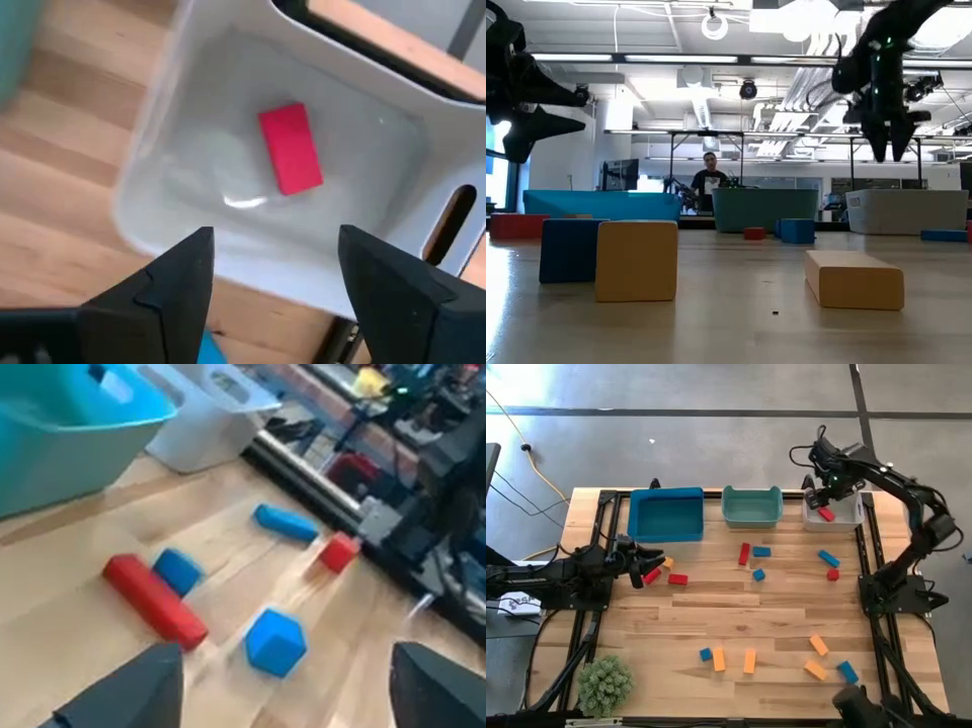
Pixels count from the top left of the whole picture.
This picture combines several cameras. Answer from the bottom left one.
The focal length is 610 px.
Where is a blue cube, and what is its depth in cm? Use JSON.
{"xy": [276, 640], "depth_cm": 40.1}
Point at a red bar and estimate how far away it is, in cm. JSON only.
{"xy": [154, 595], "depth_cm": 37.8}
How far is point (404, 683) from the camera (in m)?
0.100
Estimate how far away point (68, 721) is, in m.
0.073
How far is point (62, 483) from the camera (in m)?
0.391
